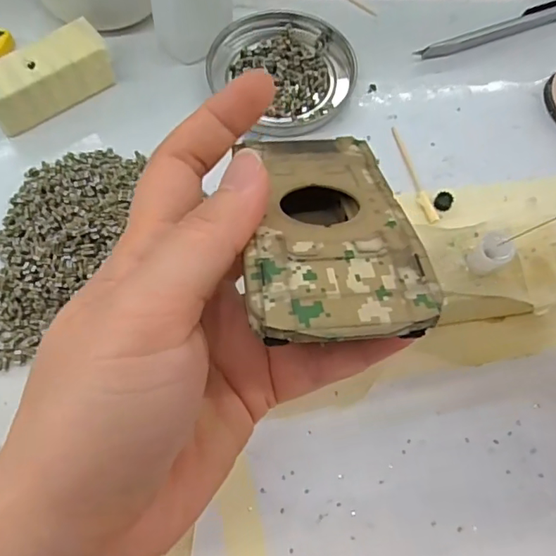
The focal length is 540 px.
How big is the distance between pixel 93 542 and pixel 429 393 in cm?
15.3

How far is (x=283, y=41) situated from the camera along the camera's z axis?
307 millimetres

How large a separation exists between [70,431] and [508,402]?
0.186 meters

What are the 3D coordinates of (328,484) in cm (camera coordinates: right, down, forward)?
(2.1, 8.5, 21.9)

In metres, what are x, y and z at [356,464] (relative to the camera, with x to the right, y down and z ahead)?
(0.033, 0.078, 0.223)

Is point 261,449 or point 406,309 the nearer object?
point 406,309

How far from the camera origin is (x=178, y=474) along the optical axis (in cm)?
15.0

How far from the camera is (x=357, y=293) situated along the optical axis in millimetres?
136

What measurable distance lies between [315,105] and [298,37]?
47mm

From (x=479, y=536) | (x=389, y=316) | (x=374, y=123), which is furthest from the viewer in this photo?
(x=374, y=123)

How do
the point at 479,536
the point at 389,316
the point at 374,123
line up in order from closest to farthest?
1. the point at 389,316
2. the point at 479,536
3. the point at 374,123

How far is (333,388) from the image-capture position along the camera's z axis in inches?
9.29

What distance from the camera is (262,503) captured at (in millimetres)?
215

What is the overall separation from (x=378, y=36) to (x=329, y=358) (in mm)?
228

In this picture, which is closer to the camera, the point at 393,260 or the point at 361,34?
the point at 393,260

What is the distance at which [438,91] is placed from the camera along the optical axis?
0.302m

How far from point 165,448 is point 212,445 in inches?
1.20

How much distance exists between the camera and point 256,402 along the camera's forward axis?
17.2 cm

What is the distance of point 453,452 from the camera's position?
0.739 feet

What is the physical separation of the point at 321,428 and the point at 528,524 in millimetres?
91

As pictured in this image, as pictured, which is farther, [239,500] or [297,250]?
[239,500]

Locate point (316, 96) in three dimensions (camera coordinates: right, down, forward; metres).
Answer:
(0.021, -0.099, 0.294)

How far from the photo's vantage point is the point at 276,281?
138 millimetres
